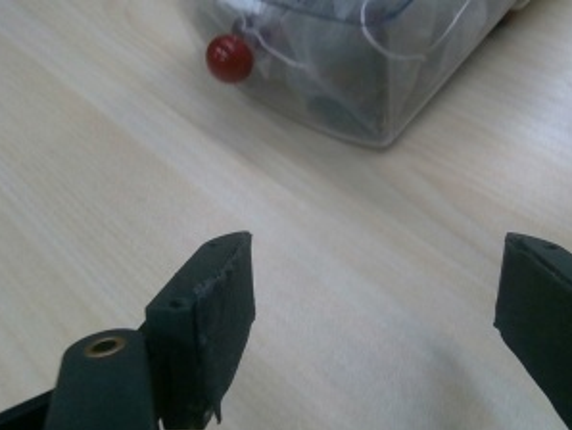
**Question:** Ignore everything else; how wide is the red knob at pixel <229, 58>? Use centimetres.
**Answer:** Around 1.7 centimetres, I'd say.

